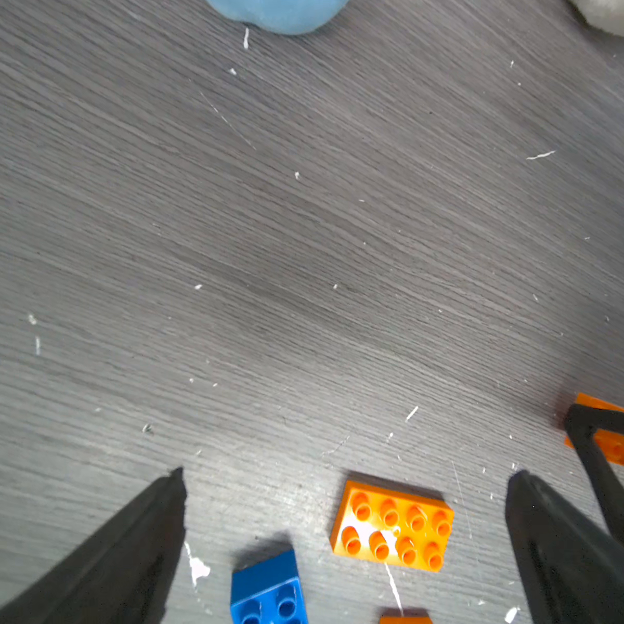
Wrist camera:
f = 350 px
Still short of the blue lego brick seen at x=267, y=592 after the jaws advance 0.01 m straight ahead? yes
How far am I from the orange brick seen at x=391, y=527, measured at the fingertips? 0.105 m
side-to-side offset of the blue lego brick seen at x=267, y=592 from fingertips left: 0.032 m
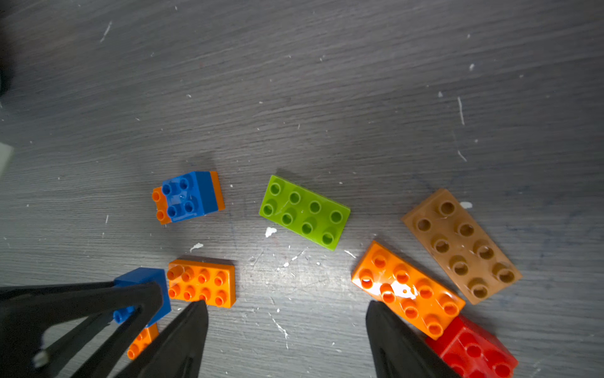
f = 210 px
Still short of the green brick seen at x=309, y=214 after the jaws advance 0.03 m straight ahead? yes
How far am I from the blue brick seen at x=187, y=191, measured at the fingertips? 0.110 m
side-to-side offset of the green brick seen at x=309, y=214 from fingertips right: 0.010 m
